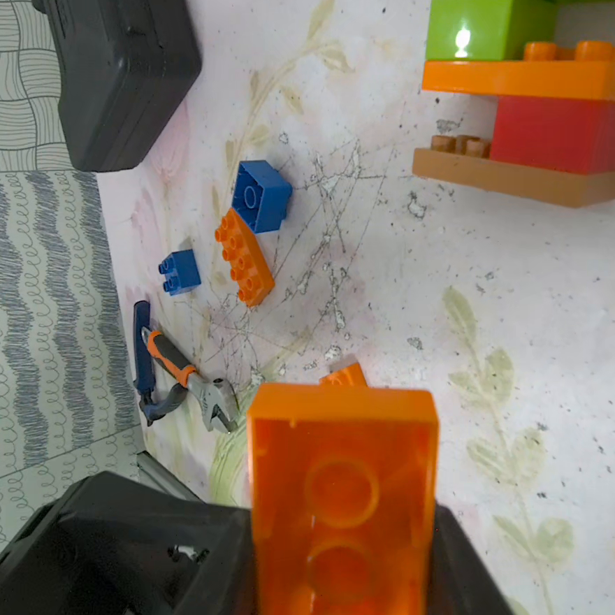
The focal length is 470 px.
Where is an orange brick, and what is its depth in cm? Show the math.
Pixel: (342, 488)
Edges: (251, 530), (433, 530)
Apparent size = 433 − 251 = 182 px
Physical size ≈ 3.2 cm
Depth = focal length × physical size ÷ apparent size = 470 × 3.2 ÷ 182 = 8.3 cm
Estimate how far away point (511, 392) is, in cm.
20.2
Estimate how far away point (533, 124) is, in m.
0.145
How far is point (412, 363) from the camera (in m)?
0.243
